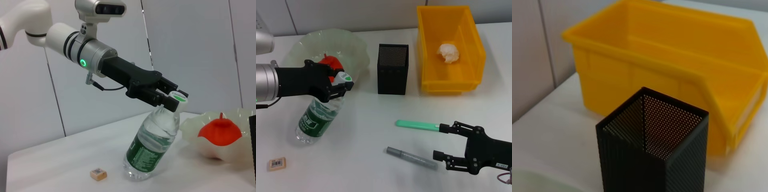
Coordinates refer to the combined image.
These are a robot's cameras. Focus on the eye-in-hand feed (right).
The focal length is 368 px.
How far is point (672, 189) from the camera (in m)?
0.298
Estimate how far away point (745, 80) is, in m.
0.462
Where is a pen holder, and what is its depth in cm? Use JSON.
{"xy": [653, 168], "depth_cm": 28.4}
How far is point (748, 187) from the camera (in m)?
0.384
